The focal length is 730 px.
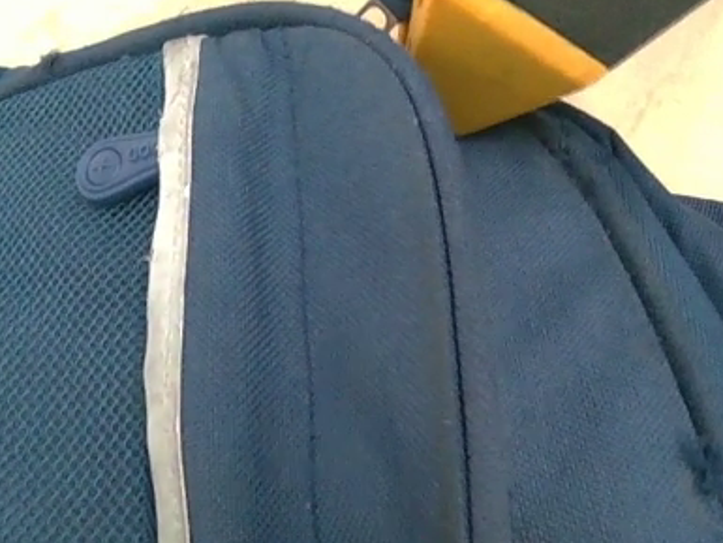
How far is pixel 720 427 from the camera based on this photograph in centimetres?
13.5

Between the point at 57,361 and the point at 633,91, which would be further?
the point at 633,91

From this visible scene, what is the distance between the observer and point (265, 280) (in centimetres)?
12.3

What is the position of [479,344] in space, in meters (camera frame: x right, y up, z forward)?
(0.016, -0.010, 0.101)

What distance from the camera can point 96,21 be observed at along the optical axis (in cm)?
39.2

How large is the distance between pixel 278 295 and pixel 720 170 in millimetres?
184

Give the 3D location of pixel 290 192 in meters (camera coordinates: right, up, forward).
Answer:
(-0.012, 0.014, 0.129)

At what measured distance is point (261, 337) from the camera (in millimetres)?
118

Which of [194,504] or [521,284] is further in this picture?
[521,284]

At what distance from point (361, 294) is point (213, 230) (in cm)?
3.0

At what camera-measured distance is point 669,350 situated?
0.143 metres

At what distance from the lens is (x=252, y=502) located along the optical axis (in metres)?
0.107

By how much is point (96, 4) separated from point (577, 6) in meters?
0.343

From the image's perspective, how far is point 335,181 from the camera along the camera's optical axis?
0.125 meters

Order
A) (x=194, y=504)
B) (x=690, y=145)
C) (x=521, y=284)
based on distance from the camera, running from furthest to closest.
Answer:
1. (x=690, y=145)
2. (x=521, y=284)
3. (x=194, y=504)

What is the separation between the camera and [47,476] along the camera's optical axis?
11.9cm

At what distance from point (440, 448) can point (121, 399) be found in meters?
0.056

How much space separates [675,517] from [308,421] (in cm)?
6.9

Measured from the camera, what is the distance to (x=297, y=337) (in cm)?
11.7

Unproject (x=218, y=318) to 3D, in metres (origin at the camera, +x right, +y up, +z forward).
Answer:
(-0.023, -0.008, 0.119)

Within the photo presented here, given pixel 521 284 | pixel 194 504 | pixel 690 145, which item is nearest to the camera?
pixel 194 504

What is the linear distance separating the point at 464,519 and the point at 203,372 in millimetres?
48
